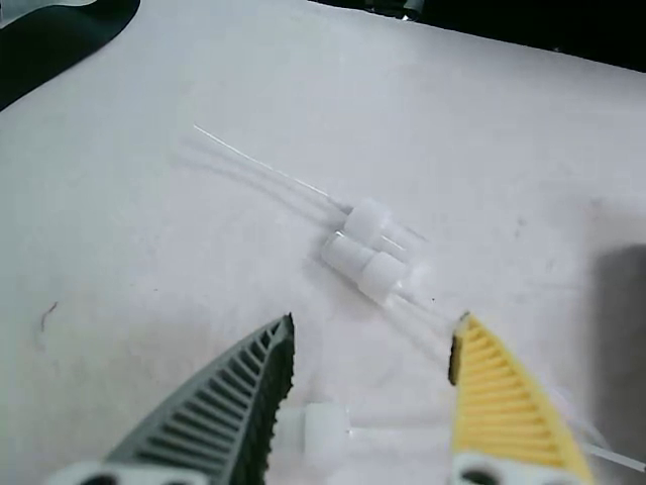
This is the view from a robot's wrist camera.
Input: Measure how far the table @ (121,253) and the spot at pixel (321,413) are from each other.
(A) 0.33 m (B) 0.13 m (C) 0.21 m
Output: (B)
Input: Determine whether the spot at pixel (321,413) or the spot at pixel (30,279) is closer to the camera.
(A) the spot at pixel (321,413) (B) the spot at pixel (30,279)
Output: (A)
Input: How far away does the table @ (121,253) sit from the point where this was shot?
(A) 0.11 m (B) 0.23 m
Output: (B)
